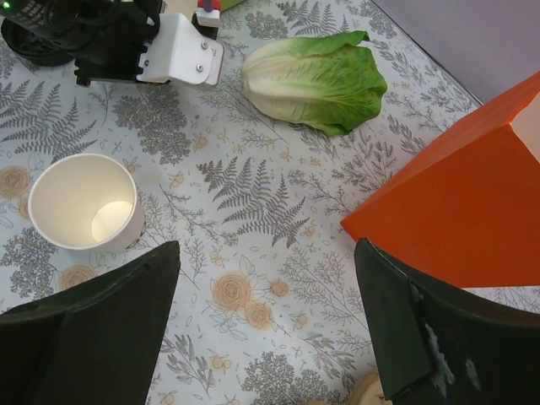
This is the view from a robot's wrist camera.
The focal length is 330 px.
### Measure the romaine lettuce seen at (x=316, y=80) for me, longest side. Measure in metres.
0.177 metres

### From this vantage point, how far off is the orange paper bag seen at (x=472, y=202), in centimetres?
22.6 centimetres

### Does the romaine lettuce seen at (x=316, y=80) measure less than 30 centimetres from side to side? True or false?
True

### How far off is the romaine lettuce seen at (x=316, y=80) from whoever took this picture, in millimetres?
396 millimetres

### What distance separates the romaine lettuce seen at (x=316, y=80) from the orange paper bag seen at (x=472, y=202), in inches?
9.4 inches

